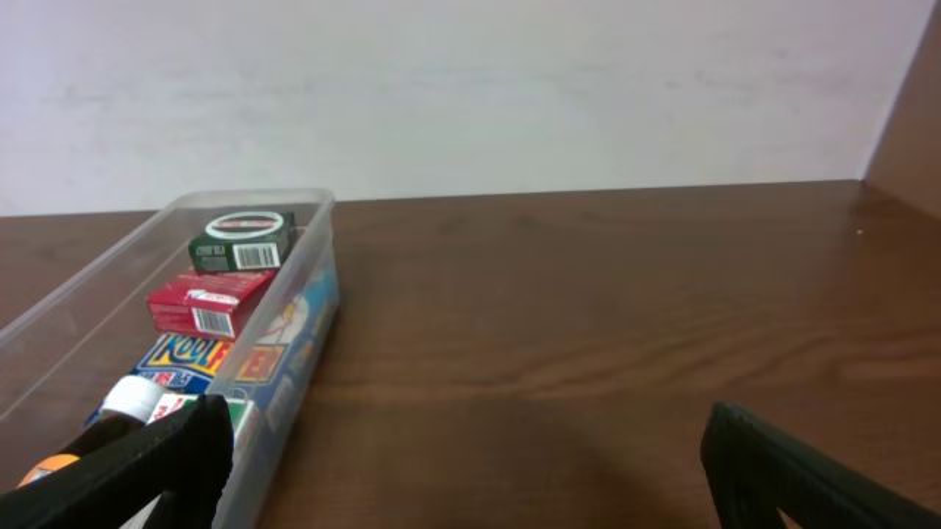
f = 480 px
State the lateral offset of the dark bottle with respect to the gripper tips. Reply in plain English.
I'd say 17.9 cm to the left.
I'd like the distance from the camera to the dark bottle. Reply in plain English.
About 25.0 cm from the camera.
